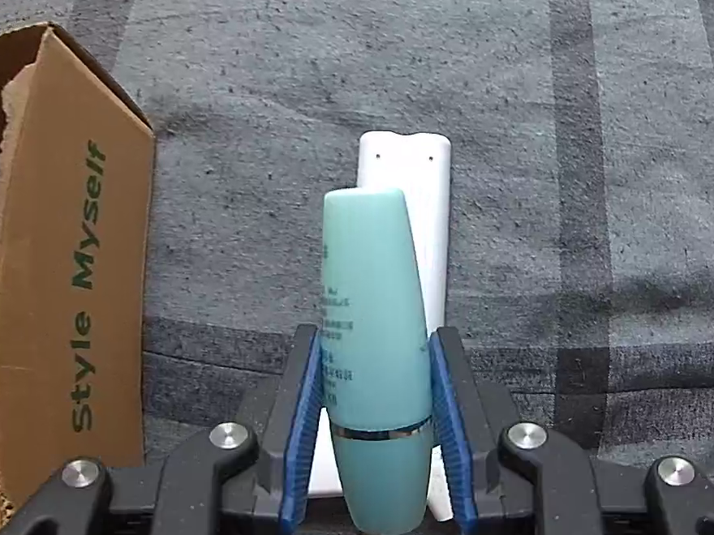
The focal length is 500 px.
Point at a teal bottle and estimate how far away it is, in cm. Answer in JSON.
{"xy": [373, 348], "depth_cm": 10.4}
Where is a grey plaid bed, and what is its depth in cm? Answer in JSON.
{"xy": [550, 56], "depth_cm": 26.4}
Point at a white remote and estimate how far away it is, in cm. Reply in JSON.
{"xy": [428, 202], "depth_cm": 23.7}
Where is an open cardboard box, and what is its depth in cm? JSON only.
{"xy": [63, 267], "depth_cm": 17.2}
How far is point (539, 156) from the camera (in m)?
0.25
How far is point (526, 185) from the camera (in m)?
0.25
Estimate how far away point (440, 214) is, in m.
0.24
